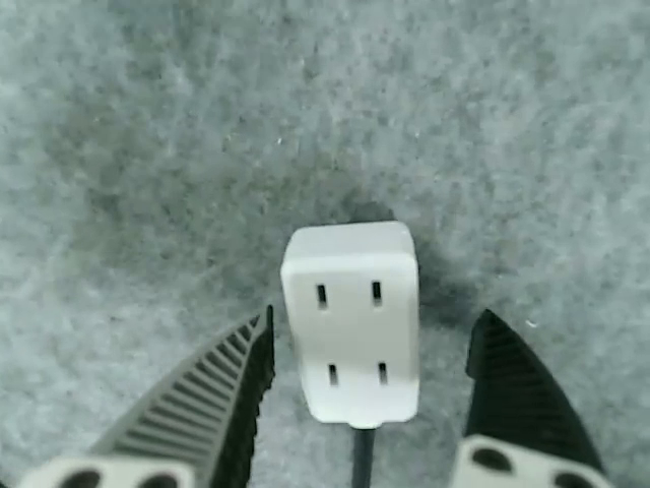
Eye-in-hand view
The surface at [492, 429] is how far from the camera? Tell me briefly.
I'd say 8cm.

What is the distance between the surface at [569, 315] and the surface at [110, 131], measured point to point? Tell me briefly.
I get 13cm.

From where this photo was taken, how far away is the surface at [110, 131]? Tell me briefly.
Maybe 11cm.

Can you see whether the surface at [576, 344] or the surface at [505, 161] is farther from the camera? Tell me briefly.
It's the surface at [576, 344].

The surface at [576, 344] is how far from the surface at [492, 429]? Tell me briefly.
About 6cm.

From the surface at [287, 374], how far is the surface at [505, 161]? Tell me briefly.
They're about 8cm apart.

